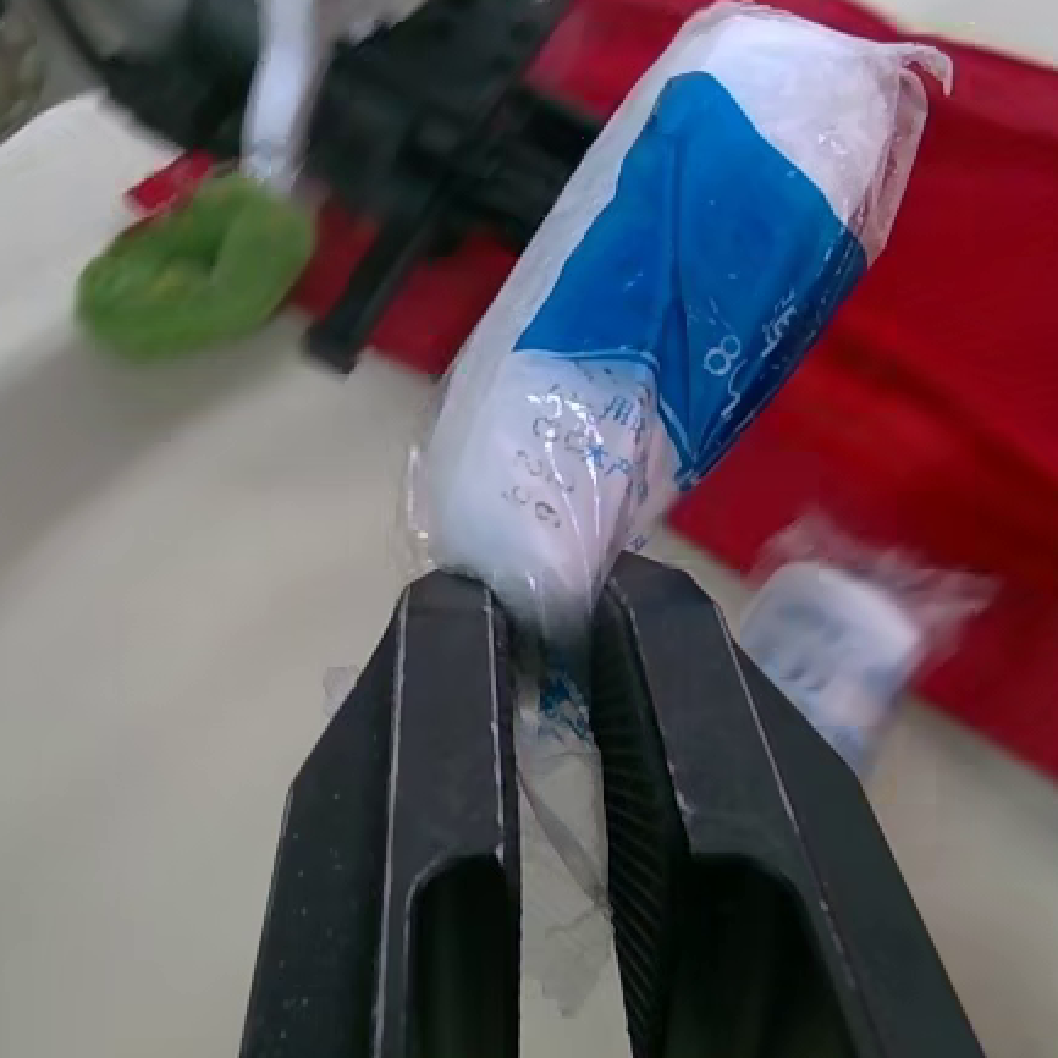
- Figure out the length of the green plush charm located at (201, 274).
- About 67 mm.
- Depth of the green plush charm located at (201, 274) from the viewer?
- About 268 mm.
